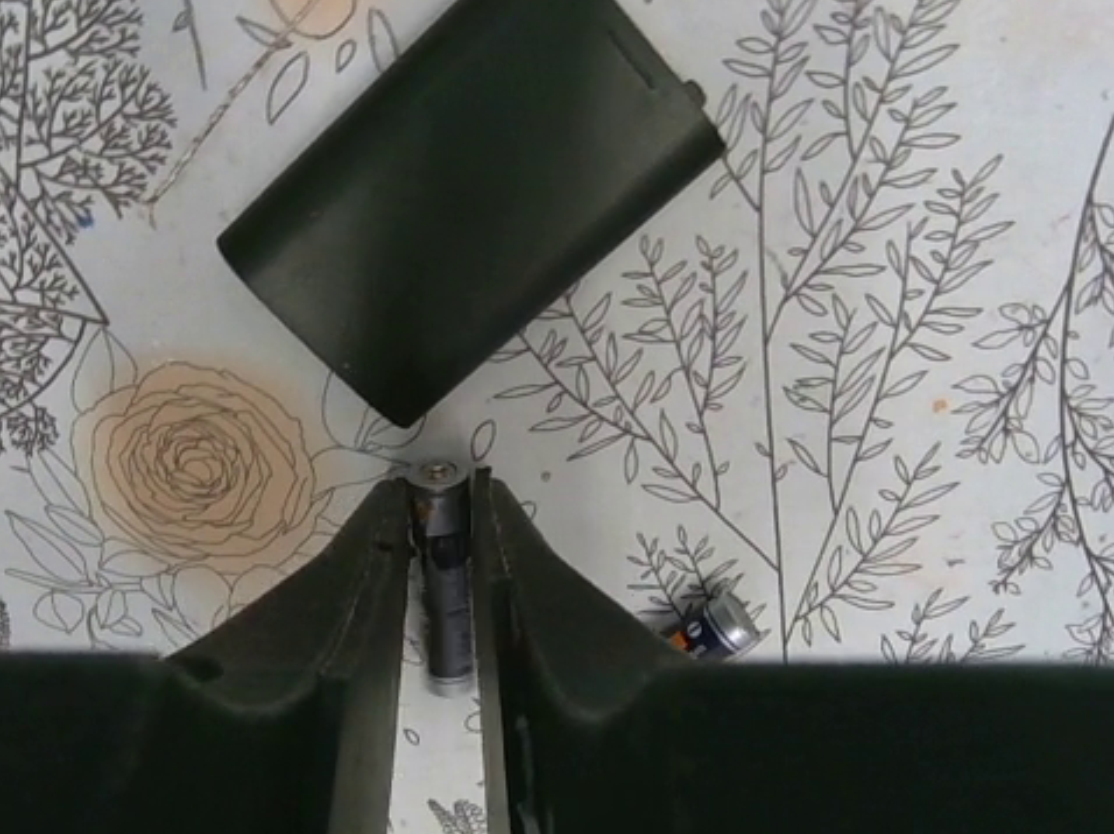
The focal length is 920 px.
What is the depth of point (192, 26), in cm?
12.4
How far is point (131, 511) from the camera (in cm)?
15.6
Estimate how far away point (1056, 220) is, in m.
0.128
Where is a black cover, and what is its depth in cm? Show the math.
Pixel: (527, 131)
Edge pixels: (306, 343), (636, 31)
Size in pixels = √((636 - 306)² + (343 - 31)²) = 454 px
Actual size ≈ 6.1 cm
Depth = focal length × actual size / size in pixels = 920 × 6.1 / 454 = 12.4 cm
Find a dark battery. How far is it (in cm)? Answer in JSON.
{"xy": [439, 485], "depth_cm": 14.5}
